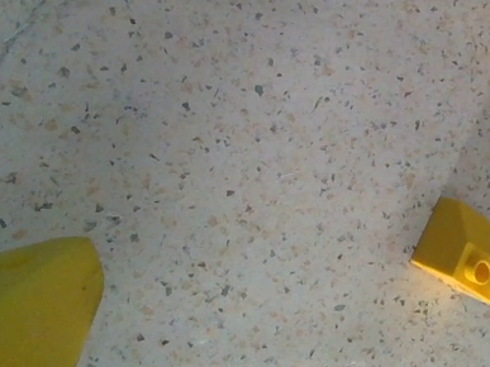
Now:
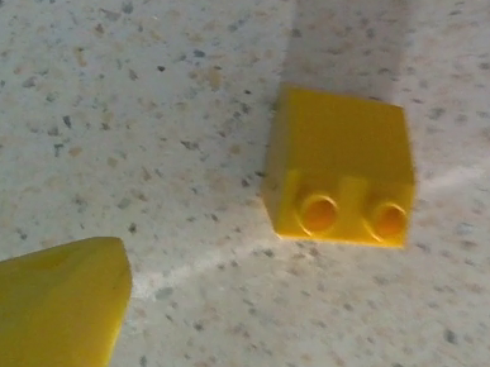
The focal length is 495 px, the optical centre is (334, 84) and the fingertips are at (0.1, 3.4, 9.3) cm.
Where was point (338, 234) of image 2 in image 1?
[481, 290]
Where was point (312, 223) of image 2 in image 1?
[478, 275]
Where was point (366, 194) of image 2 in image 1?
out of view
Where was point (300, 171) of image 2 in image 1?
[472, 244]
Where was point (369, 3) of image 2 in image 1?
out of view
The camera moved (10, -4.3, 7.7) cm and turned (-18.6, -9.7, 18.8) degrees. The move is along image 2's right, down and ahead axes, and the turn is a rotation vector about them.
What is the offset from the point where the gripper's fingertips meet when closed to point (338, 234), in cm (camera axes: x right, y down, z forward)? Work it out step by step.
In image 1: (481, 290)
Lens distortion: small
Without the rotation = (481, 290) rotated by (18.6, 9.7, -18.8) degrees = (599, 58)
Shift in x = 599 - 338 = 261 px
Pixels from centre = 599 - 334 = 265 px
Depth = (focal length * move right - pixels from centre * move ahead) / shift = (495 * 10 - 265 * 7.7) / 261 = (4950 - 2040.5) / 261 = 2909.5 / 261 = 11.1 cm
Right of the camera = (x - centre x) * depth / focal length = (338 - 334) * 11.1 / 495 = 0.1 cm
Down from the camera = (y - centre y) * depth / focal length = (234 - 84) * 11.1 / 495 = 3.4 cm
From the fingertips = (right, down, depth) - fingertips = (0.1, 3.4, 11.1) - (0.1, 3.4, 9.3) = (0.0, 0.0, 1.8) cm
Between the fingers? no
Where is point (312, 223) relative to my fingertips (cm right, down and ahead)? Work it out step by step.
In image 1: (478, 275)
Lens distortion: small
Without the rotation = (478, 275) rotated by (18.6, 9.7, -18.8) degrees = (593, 45)
Shift in x = 593 - 312 = 281 px
Pixels from centre = 593 - 334 = 259 px
Depth = (focal length * move right - pixels from centre * move ahead) / shift = (495 * 10 - 259 * 7.7) / 281 = (4950 - 1994.3) / 281 = 2955.7 / 281 = 10.5 cm
Right of the camera = (x - centre x) * depth / focal length = (312 - 334) * 10.5 / 495 = -0.5 cm
Down from the camera = (y - centre y) * depth / focal length = (223 - 84) * 10.5 / 495 = 2.9 cm
From the fingertips = (right, down, depth) - fingertips = (-0.5, 2.9, 10.5) - (0.1, 3.4, 9.3) = (-0.6, -0.5, 1.2) cm
Between the fingers? maybe
